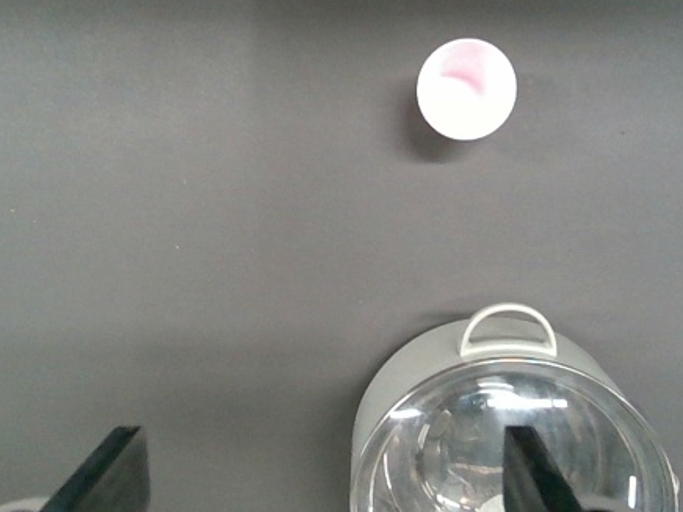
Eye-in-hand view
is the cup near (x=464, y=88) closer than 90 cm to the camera Yes
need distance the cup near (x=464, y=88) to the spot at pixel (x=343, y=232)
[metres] 0.17 m
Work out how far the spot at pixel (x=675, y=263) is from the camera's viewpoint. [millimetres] 547 mm
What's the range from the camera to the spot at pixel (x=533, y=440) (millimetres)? 141 mm
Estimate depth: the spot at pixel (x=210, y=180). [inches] 22 in
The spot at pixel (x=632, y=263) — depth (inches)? 22 in
